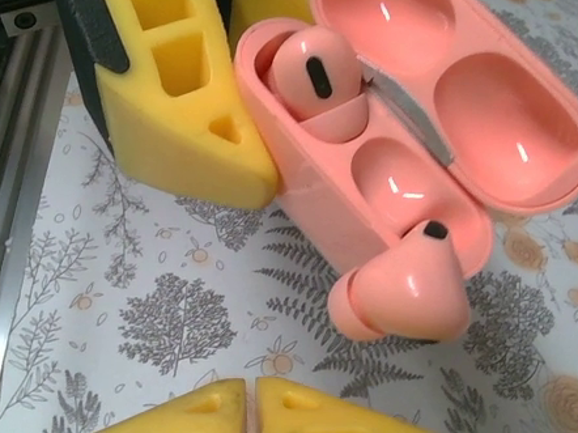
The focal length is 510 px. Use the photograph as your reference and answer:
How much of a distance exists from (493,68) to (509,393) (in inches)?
10.09

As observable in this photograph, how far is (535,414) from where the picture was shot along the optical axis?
289 millimetres

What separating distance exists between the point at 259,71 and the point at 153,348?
20.9 centimetres

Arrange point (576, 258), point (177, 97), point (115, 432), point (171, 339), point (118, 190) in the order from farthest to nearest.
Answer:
point (576, 258) → point (118, 190) → point (171, 339) → point (177, 97) → point (115, 432)

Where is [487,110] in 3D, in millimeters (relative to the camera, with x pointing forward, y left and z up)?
(90, -34, 18)

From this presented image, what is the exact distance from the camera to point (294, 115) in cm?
9.2

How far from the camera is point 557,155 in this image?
8.5cm

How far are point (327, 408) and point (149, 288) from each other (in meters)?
0.229

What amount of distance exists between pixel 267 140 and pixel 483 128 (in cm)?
3.8

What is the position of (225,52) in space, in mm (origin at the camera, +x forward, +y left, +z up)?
(95, 12, 31)

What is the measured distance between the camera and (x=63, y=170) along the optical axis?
328 mm

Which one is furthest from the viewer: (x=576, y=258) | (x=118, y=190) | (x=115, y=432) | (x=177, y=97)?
(x=576, y=258)

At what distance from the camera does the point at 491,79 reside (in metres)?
0.087

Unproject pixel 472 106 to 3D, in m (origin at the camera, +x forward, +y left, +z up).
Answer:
(0.090, -0.031, 0.019)

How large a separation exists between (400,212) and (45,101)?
0.350 metres

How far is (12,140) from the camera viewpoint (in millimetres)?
342

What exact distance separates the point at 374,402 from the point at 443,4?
0.232m

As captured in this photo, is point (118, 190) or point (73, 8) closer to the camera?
point (73, 8)

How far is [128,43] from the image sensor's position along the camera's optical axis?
0.088 metres

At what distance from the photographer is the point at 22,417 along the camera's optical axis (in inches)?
9.27

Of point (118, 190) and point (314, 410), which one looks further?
point (118, 190)

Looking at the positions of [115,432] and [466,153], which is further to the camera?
[466,153]

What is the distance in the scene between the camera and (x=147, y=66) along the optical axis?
0.089 metres
